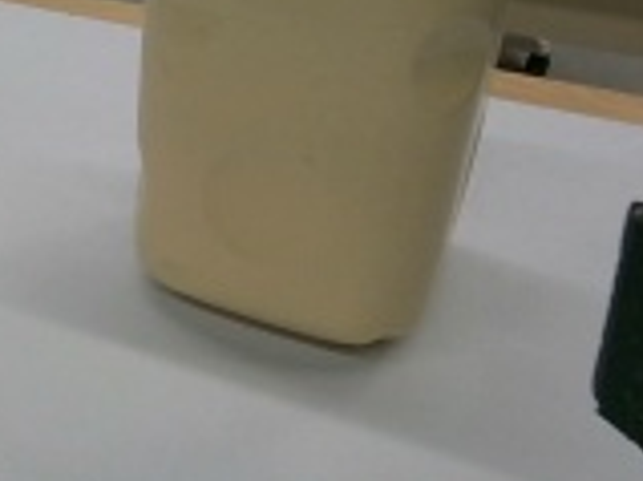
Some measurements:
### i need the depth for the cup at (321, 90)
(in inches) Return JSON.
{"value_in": 7.8}

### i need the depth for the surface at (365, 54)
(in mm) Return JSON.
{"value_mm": 191}

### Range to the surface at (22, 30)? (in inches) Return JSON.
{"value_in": 16.3}

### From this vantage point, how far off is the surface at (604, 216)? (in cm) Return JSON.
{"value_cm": 32.8}

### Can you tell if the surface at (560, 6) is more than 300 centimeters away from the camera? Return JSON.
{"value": false}

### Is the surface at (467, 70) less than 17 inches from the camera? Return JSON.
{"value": true}

